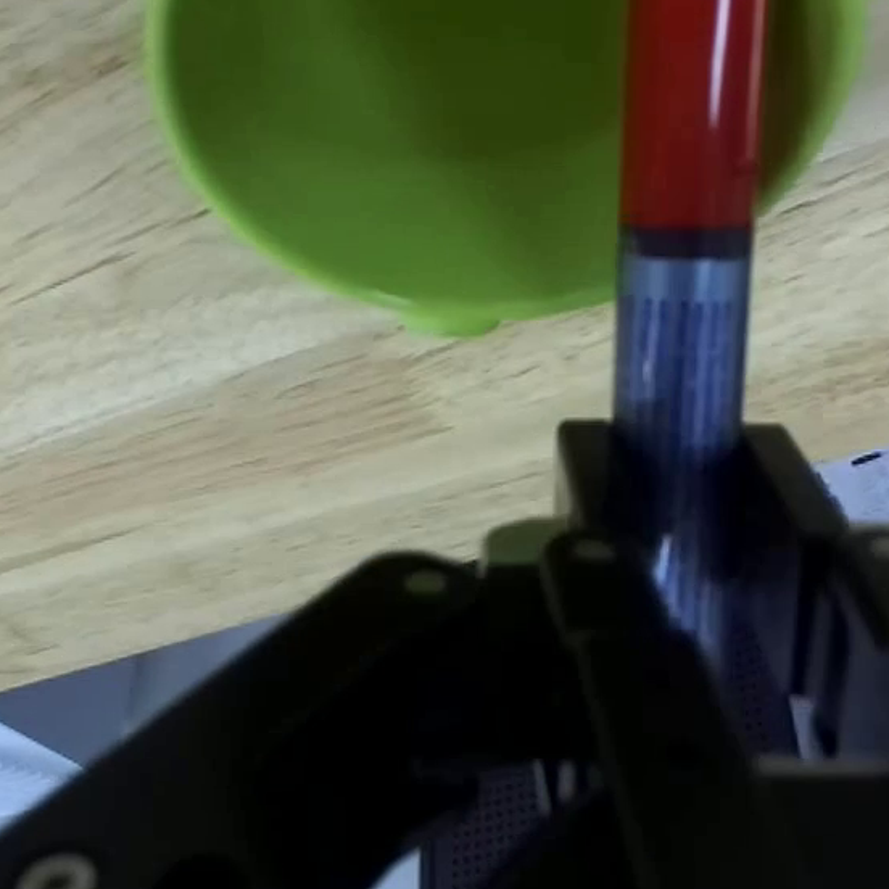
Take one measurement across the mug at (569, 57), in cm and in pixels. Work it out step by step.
True span ≈ 8.5 cm
Endpoints: (145, 57), (860, 57)
Apparent span = 860 − 145 = 715 px
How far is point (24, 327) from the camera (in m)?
0.318
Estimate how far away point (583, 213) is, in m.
0.175
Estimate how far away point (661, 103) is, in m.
0.148
